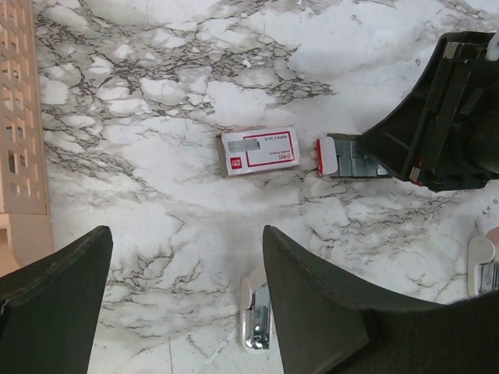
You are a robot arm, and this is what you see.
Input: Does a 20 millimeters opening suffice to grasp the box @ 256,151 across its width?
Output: No
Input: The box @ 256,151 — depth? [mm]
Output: 291
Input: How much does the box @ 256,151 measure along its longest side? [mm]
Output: 71
